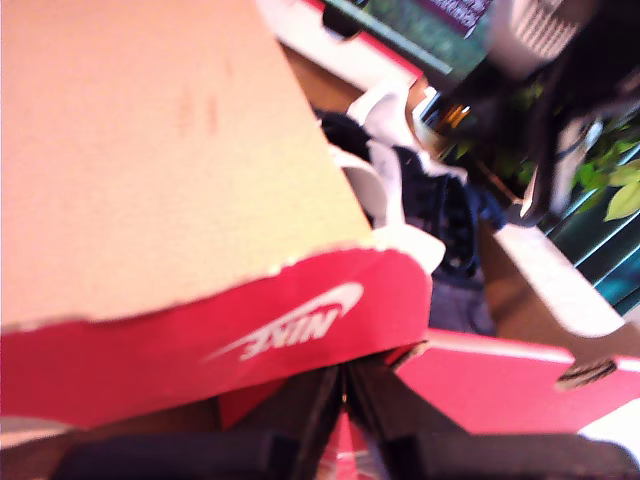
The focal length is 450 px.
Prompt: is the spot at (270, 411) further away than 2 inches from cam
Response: yes

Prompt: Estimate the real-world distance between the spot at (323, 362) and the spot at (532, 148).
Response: 20.6 centimeters or so.

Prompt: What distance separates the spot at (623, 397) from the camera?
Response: 22.2 centimeters from the camera.

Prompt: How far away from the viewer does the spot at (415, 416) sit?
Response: Depth: 8.4 centimeters.

